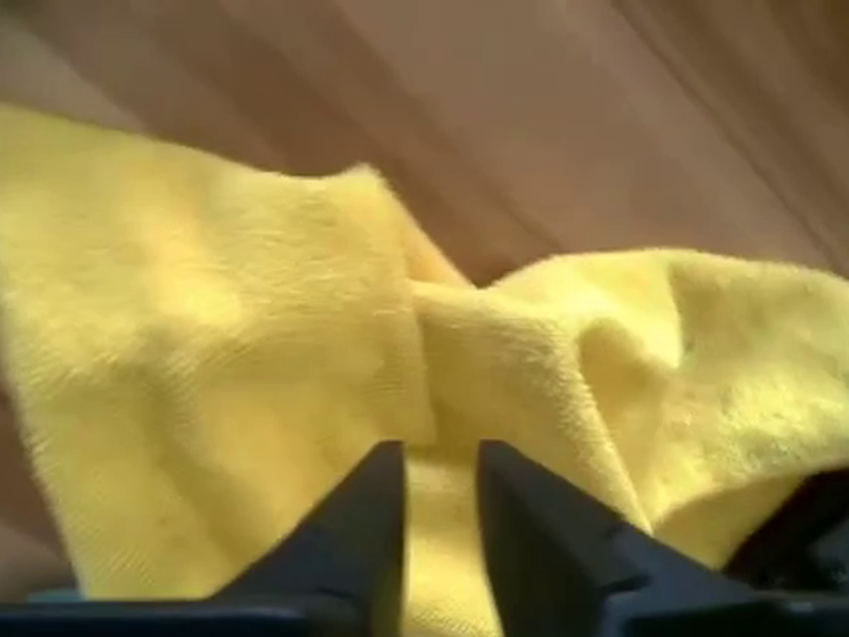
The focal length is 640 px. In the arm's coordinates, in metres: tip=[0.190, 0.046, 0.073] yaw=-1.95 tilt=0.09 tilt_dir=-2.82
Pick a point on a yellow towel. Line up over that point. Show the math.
Yellow towel: pixel (198, 339)
Where the gripper would land: (420, 343)
Error right in the image ≈ -0.049 m
Error up in the image ≈ 0.010 m
Image right, in the arm's axes = (cos(yaw), sin(yaw)) = (cos(-1.95), sin(-1.95)) = (-0.370, -0.929)
Image up, in the arm's axes = (-sin(yaw), cos(yaw)) = (0.929, -0.370)
Move = error right × image right + error up × image up = -0.049 × (-0.370, -0.929) + 0.010 × (0.929, -0.370) = (0.027, 0.042) m
New position = tip + move = (0.190, 0.046) + (0.027, 0.042) = (0.217, 0.088) m
Length of the move = √(0.027² + 0.042²) = 0.050 m
Already lined up (within 0.02 m)? 0.050 ≥ 0.02, so no
